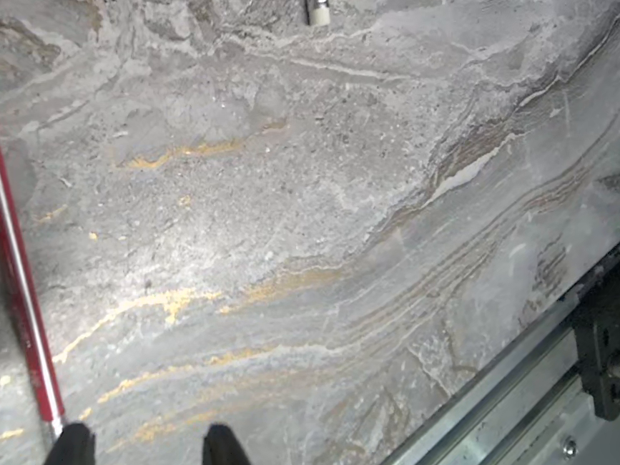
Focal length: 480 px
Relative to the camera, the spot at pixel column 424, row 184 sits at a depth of 23.6 centimeters.
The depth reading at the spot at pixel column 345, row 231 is 20.7 centimeters.
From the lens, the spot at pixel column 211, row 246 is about 16.4 centimeters away.
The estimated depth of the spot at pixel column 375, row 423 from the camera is 23.5 centimeters.
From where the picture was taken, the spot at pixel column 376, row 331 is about 22.8 centimeters away.
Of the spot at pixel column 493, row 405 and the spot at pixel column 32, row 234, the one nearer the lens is the spot at pixel column 32, row 234.
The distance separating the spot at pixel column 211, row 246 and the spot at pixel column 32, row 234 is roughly 6.1 centimeters.
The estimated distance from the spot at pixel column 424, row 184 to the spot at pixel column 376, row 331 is 6.4 centimeters.
